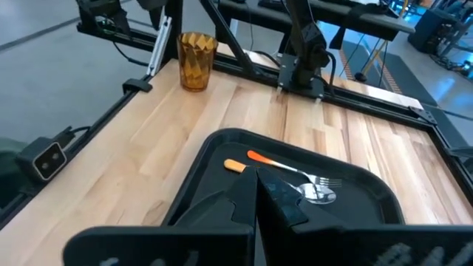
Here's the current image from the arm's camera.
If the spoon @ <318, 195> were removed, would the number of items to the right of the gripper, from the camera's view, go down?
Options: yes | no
yes
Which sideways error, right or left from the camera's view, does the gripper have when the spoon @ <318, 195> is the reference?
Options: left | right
left
